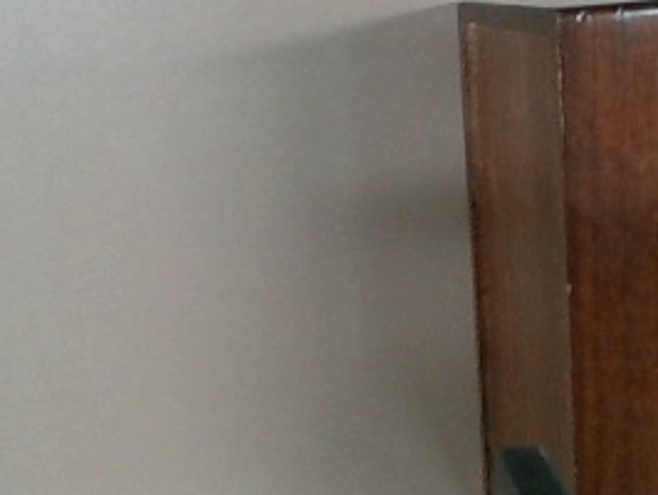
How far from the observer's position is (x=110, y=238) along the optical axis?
604mm

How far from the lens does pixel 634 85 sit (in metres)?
0.383

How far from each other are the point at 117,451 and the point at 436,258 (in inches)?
9.60

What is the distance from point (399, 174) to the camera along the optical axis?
1.980 feet

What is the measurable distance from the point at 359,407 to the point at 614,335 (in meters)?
0.260

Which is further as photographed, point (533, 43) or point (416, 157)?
point (416, 157)

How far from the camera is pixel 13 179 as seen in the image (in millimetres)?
591

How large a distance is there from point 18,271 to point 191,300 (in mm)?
112

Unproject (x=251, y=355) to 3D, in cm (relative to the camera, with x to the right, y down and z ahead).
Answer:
(-5.1, 6.8, 62.9)

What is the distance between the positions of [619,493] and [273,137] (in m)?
0.286

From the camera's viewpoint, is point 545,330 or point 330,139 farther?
point 330,139

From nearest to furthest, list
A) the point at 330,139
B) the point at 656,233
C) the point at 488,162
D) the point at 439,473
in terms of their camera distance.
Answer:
the point at 656,233
the point at 488,162
the point at 330,139
the point at 439,473

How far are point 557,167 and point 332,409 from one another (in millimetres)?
295

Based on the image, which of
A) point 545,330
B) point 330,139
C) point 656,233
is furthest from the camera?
point 330,139

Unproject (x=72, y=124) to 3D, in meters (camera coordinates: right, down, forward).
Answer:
(-0.159, -0.076, 0.584)

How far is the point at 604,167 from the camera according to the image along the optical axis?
0.392 meters

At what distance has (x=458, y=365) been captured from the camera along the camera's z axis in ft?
2.094

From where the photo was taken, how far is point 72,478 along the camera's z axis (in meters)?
0.645

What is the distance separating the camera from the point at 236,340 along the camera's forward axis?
62.6 centimetres

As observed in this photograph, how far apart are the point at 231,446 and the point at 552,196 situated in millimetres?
320

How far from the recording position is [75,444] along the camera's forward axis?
0.638 m

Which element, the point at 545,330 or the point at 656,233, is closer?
the point at 656,233

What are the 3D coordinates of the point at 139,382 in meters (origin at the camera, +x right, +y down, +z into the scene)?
(-0.123, 0.086, 0.630)
